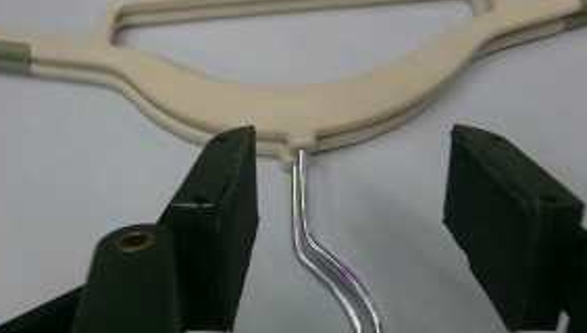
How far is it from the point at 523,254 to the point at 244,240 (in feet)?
0.160

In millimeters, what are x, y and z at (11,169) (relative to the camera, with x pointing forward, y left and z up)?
(157, 95, -1)

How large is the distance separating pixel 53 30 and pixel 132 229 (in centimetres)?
15.2

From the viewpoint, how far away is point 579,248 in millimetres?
68

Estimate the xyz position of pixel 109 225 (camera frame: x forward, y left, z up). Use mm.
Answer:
(143, 56, -18)

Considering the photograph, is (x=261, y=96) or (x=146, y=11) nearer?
(x=261, y=96)

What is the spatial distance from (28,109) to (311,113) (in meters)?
0.105

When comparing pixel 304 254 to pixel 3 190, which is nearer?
pixel 304 254

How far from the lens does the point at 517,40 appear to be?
6.11 inches

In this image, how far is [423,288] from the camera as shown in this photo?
0.404 ft

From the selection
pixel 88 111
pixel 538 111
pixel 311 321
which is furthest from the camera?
pixel 88 111

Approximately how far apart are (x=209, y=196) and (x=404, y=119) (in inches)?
3.58

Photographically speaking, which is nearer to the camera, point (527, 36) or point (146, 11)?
point (527, 36)

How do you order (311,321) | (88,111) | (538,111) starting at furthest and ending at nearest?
(88,111)
(538,111)
(311,321)

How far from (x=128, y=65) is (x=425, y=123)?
0.350ft

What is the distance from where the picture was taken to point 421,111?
0.486 ft

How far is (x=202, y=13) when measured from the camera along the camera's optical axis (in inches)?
7.13

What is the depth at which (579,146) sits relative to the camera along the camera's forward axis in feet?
0.446

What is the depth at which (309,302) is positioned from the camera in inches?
4.93

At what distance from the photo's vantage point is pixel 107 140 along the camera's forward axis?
158 millimetres

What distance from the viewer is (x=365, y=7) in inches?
6.82

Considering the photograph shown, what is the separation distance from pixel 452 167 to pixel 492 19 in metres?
0.087

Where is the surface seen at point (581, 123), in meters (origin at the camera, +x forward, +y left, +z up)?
(0.139, -0.092, 0.014)
